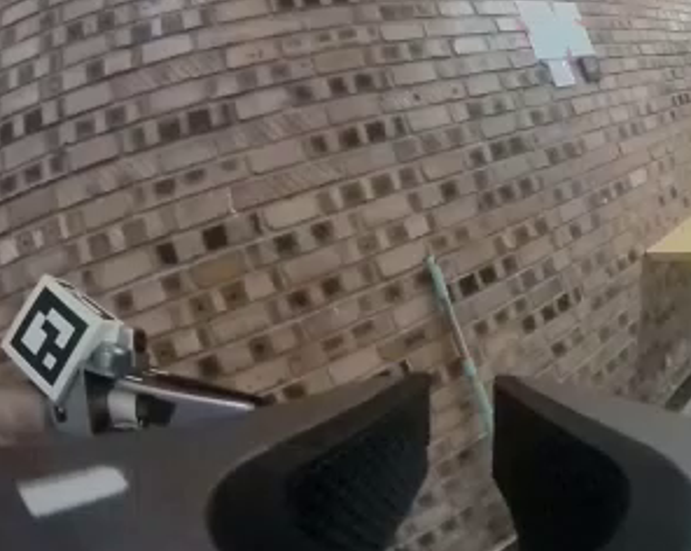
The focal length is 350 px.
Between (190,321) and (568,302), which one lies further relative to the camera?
(568,302)

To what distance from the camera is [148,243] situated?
732 mm

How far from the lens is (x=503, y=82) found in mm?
803

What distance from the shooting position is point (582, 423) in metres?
0.067

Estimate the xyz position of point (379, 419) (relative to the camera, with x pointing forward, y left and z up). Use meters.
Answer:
(0.091, -0.007, -0.037)

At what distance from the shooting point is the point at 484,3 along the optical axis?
0.771 metres

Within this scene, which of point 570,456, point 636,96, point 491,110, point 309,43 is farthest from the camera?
point 636,96

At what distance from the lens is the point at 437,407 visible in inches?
33.56

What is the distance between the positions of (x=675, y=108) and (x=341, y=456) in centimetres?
174.3

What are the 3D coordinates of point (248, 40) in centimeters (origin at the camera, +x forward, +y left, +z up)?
(71.0, 24.9, 50.8)

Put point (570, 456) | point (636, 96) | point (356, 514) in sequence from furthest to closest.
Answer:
point (636, 96) > point (356, 514) > point (570, 456)

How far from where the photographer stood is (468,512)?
89.6 cm

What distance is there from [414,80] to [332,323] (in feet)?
1.995

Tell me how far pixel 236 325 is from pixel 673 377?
1533mm

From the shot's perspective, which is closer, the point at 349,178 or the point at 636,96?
the point at 349,178

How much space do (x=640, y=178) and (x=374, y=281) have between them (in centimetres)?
101.7

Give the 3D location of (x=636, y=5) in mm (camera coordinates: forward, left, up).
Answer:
(855, -1160, 1128)

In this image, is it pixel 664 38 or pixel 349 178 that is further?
pixel 664 38

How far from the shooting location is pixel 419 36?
2.493 ft

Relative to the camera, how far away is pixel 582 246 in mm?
885

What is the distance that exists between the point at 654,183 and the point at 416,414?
1408 millimetres

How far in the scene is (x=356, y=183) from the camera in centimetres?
77.7

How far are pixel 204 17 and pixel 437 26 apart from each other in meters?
0.583
